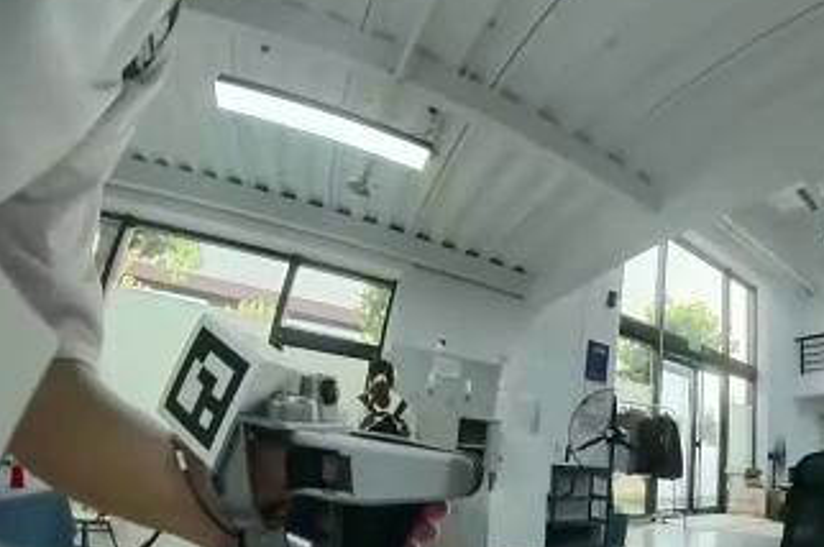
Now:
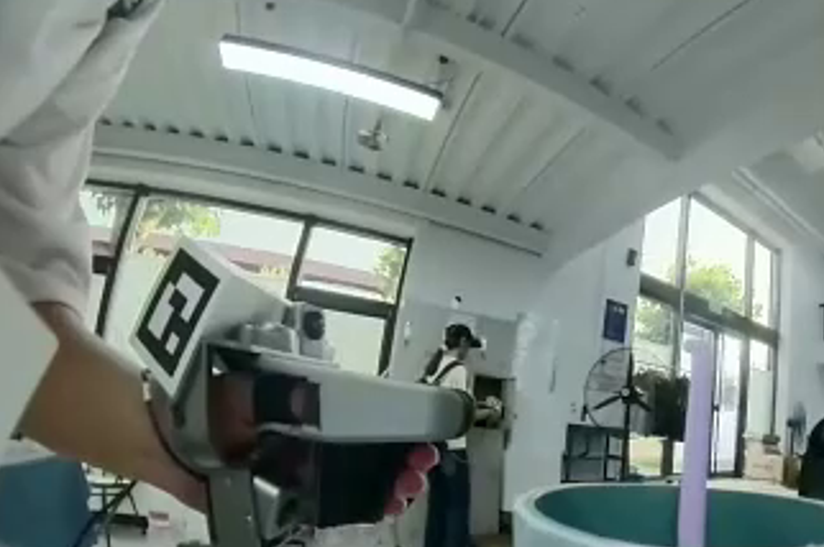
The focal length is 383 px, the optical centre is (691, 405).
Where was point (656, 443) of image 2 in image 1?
[639, 481]
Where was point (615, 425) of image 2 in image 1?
[599, 465]
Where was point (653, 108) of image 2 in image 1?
[634, 160]
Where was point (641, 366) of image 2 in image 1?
[623, 406]
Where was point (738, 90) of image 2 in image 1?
[715, 143]
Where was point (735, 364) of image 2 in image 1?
[715, 400]
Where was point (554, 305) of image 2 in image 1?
[536, 347]
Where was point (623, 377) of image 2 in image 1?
[606, 417]
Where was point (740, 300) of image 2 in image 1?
[718, 336]
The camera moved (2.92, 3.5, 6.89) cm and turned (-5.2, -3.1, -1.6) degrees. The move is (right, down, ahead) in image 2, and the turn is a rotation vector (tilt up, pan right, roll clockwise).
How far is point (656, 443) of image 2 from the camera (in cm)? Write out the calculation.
In image 1: (639, 481)
Lens distortion: small
Corrected for the turn = (639, 481) rotated by (5.2, 3.1, 1.6) degrees = (659, 444)
Disparity in x = 659 − 656 = 3 px, too small to triangulate
Depth by eye ≈ 477.1 cm
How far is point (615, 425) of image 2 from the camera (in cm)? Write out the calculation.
In image 1: (599, 465)
Lens distortion: small
Corrected for the turn = (599, 465) rotated by (5.2, 3.1, 1.6) degrees = (620, 427)
Disparity in x = 620 − 615 = 5 px, too small to triangulate
Depth by eye ≈ 359.5 cm
